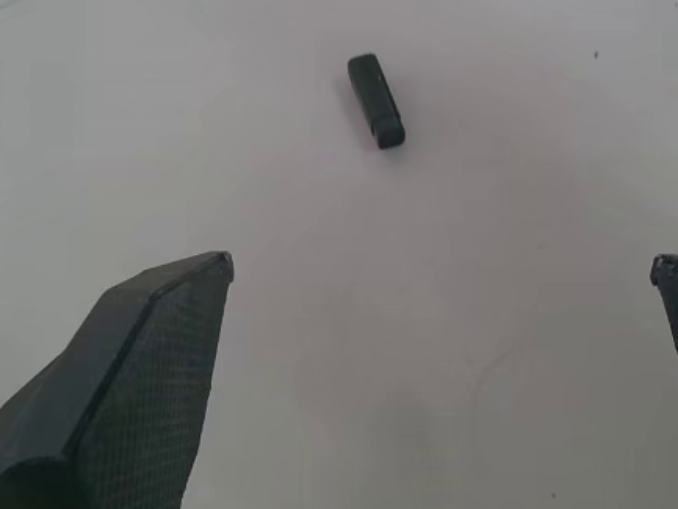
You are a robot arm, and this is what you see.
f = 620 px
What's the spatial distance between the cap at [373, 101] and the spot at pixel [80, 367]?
Approximately 14.6 centimeters.
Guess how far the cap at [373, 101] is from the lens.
The camera is 19.4 centimeters from the cap at [373, 101].
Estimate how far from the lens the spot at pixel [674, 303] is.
Estimated at 9.2 centimeters.
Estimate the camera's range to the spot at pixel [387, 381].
Somewhere near 14.7 centimeters.
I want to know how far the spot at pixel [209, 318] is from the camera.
9.3 centimeters or so.
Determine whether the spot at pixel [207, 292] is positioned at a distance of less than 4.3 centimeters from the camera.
no
